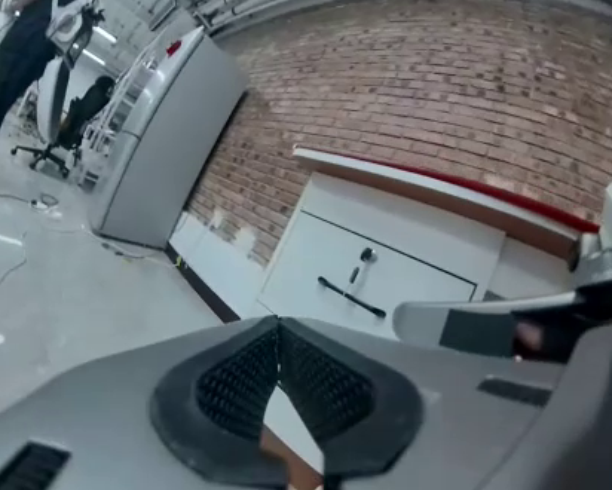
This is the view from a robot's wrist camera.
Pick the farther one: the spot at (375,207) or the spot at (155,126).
the spot at (155,126)
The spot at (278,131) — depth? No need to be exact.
124 cm
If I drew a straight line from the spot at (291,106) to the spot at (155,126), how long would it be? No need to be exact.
87 cm
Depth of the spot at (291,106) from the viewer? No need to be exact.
123 cm
